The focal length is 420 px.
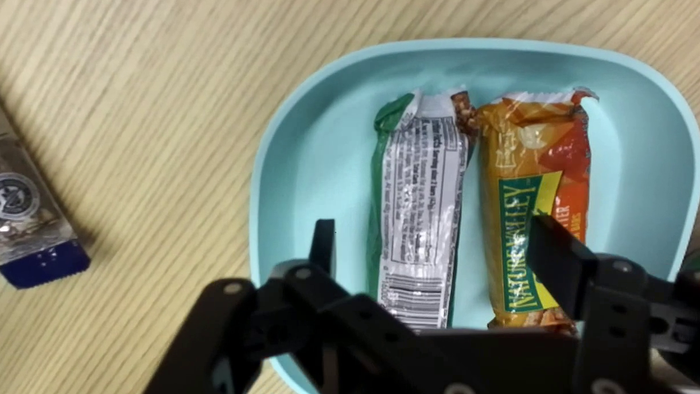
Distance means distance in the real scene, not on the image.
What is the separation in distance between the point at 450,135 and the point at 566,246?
0.057m

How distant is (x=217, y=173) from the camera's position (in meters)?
0.202

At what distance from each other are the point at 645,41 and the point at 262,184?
0.177m

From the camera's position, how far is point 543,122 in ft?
0.535

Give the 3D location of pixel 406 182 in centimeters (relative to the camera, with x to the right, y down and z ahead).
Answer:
(2.2, -0.6, 16.6)

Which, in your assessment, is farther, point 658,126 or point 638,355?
point 658,126

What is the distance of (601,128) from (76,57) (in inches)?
9.35

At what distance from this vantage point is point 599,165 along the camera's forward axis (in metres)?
0.201

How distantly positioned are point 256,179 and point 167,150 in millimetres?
57

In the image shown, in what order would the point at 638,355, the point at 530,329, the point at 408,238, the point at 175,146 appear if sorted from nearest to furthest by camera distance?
the point at 638,355, the point at 530,329, the point at 408,238, the point at 175,146

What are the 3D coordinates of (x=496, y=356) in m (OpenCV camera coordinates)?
(0.032, 0.034, 0.090)

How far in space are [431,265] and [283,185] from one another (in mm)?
75

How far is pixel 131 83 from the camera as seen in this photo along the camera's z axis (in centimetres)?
18.8

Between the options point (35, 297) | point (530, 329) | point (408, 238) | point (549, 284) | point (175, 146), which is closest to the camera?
point (530, 329)

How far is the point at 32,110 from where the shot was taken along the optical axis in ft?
0.627

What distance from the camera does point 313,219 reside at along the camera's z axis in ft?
0.687

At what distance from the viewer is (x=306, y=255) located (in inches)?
8.44

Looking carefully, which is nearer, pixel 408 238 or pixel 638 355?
pixel 638 355

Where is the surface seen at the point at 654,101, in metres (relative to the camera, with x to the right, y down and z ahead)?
(0.123, -0.038, 0.169)

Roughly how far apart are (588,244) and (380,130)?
12.7 cm

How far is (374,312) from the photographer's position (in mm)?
96

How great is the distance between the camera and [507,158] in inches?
6.66

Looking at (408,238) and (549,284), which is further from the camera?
(408,238)
